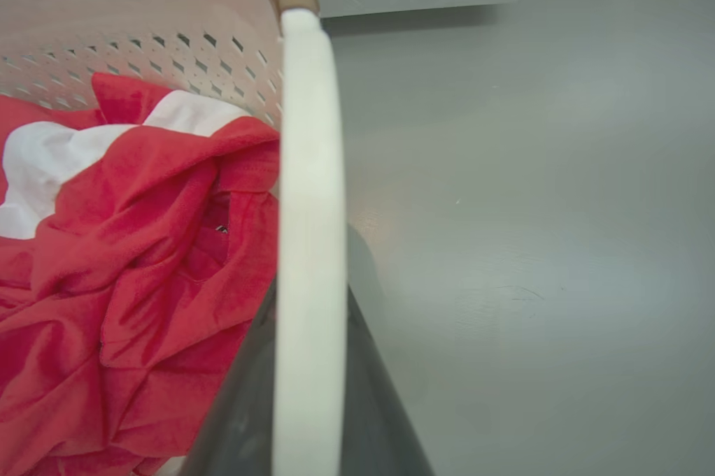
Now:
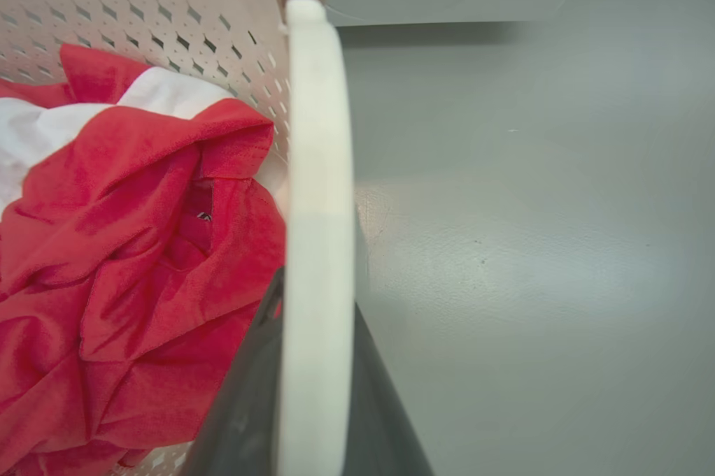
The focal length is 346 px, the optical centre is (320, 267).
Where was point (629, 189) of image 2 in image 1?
[615, 100]
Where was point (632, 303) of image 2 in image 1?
[618, 178]
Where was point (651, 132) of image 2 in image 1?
[631, 60]
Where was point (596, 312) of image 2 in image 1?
[592, 185]
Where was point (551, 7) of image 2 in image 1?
out of view
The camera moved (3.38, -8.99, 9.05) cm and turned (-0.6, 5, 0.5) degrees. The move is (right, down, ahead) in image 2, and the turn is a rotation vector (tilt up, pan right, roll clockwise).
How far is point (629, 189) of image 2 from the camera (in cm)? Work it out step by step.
Match in image 1: (615, 100)
Lens distortion: too large to triangulate
Estimated depth ≈ 18.2 cm
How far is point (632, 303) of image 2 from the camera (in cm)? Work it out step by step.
Match in image 1: (618, 178)
Lens distortion: too large to triangulate
Estimated depth ≈ 17.9 cm
